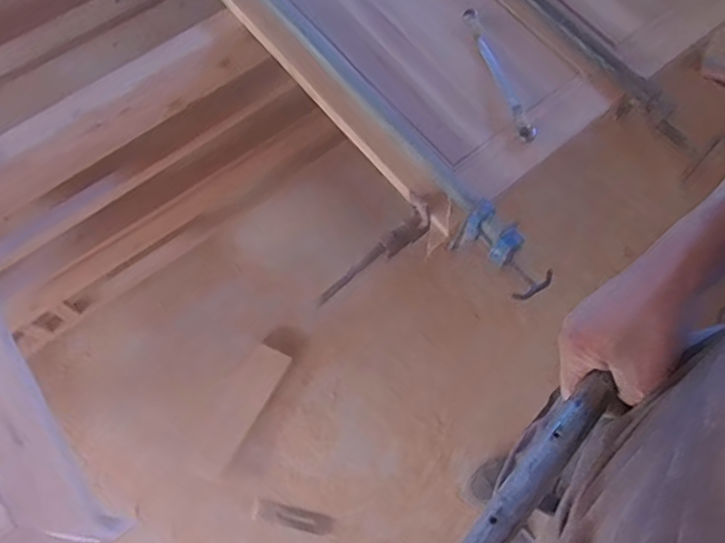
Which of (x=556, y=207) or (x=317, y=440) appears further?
(x=556, y=207)

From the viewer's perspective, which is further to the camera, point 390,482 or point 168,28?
point 168,28

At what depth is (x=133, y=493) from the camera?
1360 millimetres

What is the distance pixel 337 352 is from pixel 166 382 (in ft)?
1.352

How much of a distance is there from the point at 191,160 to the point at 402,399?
756 mm

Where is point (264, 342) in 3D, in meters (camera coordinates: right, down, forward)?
(-0.239, 0.176, 1.464)

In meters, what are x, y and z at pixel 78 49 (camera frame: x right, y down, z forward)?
(-0.864, -0.679, 1.846)

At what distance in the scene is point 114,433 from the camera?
1.400m

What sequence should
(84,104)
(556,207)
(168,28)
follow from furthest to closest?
1. (168,28)
2. (556,207)
3. (84,104)

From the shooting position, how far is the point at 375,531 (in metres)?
1.337

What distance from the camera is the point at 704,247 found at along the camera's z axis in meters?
0.370

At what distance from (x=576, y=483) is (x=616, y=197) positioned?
3.995ft

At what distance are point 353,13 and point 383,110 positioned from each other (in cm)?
20.1

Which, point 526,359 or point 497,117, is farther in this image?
point 526,359

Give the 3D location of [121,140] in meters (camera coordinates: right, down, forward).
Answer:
(-0.412, -0.227, 1.038)

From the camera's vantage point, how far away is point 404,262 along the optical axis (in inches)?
60.20

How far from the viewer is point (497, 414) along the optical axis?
141.7 cm

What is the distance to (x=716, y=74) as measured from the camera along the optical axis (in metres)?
1.586

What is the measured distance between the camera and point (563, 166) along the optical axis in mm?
1525

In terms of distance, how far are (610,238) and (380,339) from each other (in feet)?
2.186

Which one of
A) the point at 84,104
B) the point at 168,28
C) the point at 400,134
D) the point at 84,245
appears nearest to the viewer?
the point at 400,134

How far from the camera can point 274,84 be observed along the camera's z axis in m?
1.292

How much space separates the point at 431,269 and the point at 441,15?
2.270 feet
